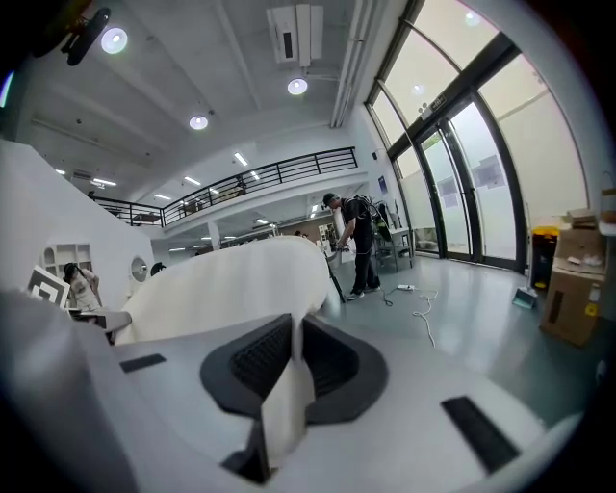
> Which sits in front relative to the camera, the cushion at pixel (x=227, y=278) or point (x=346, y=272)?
cushion at pixel (x=227, y=278)
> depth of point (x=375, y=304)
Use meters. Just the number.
1.656
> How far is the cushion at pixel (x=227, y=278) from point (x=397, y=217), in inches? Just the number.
144.7
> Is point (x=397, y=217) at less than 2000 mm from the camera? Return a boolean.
false
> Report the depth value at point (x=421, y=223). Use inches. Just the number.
107.9
